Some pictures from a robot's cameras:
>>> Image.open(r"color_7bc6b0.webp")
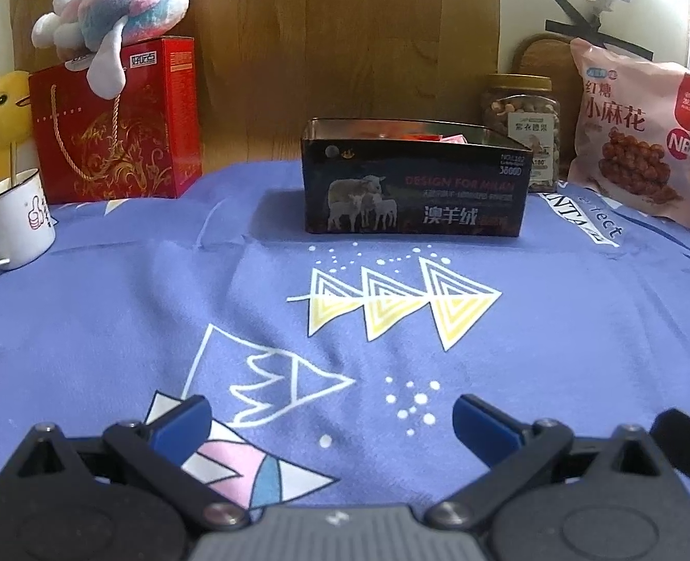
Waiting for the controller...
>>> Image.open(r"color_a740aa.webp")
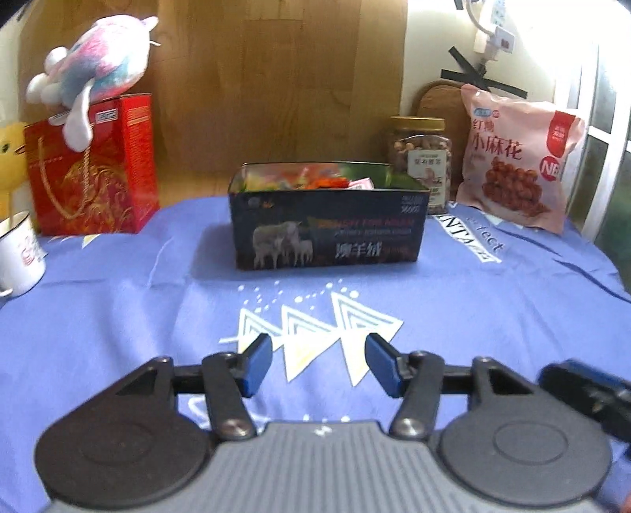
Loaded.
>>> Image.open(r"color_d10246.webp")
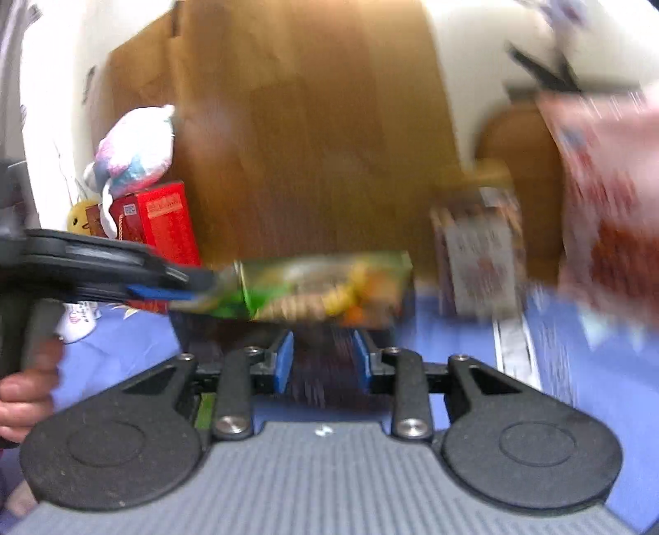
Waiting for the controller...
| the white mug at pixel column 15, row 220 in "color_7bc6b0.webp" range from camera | 268 millimetres |
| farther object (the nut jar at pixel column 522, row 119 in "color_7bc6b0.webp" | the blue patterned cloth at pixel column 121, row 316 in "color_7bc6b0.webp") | the nut jar |
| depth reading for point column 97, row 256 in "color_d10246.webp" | 127 millimetres |
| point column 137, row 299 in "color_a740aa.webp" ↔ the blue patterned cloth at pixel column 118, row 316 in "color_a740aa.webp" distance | 27 millimetres |
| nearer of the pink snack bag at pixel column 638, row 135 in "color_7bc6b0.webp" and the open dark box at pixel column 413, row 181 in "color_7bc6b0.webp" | the open dark box |
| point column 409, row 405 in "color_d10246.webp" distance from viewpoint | 63 millimetres |
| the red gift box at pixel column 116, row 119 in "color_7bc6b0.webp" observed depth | 351 millimetres |
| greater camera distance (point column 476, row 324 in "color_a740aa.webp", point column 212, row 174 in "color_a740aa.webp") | point column 212, row 174 in "color_a740aa.webp" |
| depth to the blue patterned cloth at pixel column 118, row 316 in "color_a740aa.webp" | 214 millimetres |
